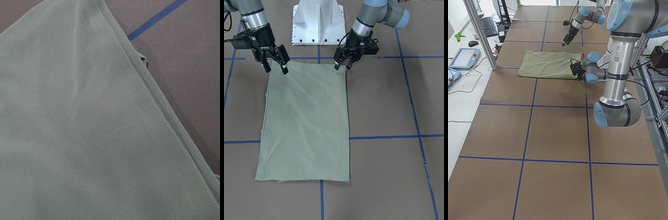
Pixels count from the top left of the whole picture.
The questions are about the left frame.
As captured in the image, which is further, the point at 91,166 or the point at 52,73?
the point at 52,73

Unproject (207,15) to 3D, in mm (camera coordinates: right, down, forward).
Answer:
(111, -109, 309)

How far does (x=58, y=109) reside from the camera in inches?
13.67

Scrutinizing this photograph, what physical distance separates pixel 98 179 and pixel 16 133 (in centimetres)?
14.3

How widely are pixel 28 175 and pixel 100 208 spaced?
0.353ft

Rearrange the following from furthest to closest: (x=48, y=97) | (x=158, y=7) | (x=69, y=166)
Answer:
(x=48, y=97) > (x=158, y=7) > (x=69, y=166)

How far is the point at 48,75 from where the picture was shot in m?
0.375

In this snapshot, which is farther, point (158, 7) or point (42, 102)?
point (42, 102)

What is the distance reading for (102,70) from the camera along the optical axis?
337mm

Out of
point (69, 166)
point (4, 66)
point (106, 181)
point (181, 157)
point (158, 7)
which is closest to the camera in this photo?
point (181, 157)

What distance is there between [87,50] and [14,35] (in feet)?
0.514

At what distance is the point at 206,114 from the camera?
0.275m

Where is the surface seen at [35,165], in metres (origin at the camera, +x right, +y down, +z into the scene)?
(-0.096, 0.071, 0.331)

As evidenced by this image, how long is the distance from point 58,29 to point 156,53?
0.162 m

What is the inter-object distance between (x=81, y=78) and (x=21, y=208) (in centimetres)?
18.1

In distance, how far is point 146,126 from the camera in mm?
294

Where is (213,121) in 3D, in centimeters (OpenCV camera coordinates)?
(10.3, 1.1, 27.0)

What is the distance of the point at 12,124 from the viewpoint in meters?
0.371

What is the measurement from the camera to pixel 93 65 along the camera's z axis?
0.345m

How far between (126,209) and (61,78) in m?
0.190

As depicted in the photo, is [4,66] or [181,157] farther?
[4,66]

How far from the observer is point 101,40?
1.156ft

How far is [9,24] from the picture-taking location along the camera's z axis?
1.481 feet
